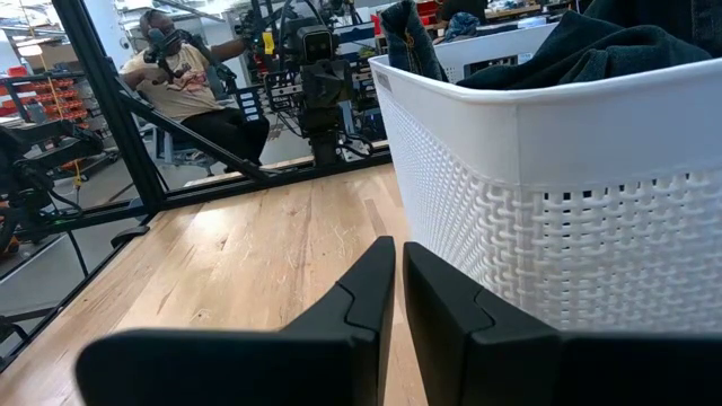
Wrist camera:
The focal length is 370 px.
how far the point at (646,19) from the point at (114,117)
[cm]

76.0 cm

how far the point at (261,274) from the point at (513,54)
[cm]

39.5 cm

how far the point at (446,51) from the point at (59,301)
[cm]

60.2 cm

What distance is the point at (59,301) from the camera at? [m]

0.501 m

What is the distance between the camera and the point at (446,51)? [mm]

405 mm

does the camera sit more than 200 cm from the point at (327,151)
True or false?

false

